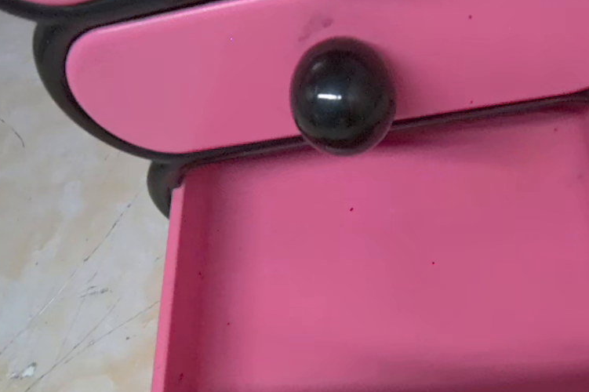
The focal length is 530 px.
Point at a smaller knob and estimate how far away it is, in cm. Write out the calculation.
Pixel: (341, 79)
Endpoints: (290, 96), (394, 96)
Size in the image = 394 - 290 = 104 px
Real size ~ 3.0 cm
Depth = focal length * real size / size in the image = 530 * 3.0 / 104 = 15.3 cm
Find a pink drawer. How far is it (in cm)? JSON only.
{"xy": [514, 20], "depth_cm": 14.6}
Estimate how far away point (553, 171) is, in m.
0.222
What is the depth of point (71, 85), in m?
0.164
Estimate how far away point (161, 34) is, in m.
0.150
